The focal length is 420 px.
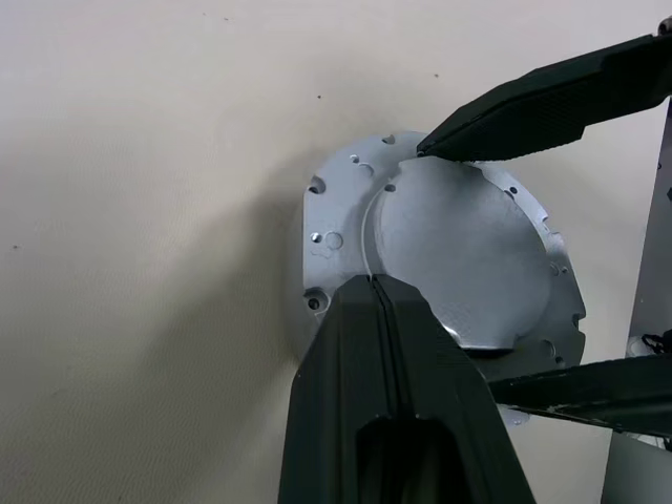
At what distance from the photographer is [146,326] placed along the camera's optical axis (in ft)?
0.355

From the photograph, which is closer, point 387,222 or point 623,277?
point 387,222

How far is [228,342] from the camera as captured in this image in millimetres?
115

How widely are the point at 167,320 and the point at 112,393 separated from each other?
21mm

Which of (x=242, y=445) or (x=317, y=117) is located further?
(x=317, y=117)

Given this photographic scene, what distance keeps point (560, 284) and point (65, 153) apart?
15.4 cm

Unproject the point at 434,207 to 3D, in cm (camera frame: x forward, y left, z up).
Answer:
(12.2, -2.9, 1.5)

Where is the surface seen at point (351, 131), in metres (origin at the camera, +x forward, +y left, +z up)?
(0.163, -0.006, 0.050)

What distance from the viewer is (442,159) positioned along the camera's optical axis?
132mm

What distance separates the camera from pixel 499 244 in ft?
0.407

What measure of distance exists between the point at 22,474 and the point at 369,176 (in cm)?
11.0

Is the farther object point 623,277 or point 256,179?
point 623,277

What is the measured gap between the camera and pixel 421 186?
0.407 ft

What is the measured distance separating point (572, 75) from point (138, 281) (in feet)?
0.422

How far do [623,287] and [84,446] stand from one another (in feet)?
0.680

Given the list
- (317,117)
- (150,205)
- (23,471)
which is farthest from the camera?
(317,117)

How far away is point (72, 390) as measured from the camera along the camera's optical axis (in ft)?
0.322

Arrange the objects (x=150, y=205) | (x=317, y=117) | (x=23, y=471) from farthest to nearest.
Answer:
(x=317, y=117), (x=150, y=205), (x=23, y=471)

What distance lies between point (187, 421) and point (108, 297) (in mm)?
38

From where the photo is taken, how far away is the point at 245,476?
100mm

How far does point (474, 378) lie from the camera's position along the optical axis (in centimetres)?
6.3

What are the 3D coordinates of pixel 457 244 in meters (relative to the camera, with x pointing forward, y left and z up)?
(0.119, -0.034, 0.004)

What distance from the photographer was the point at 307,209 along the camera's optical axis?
0.370ft
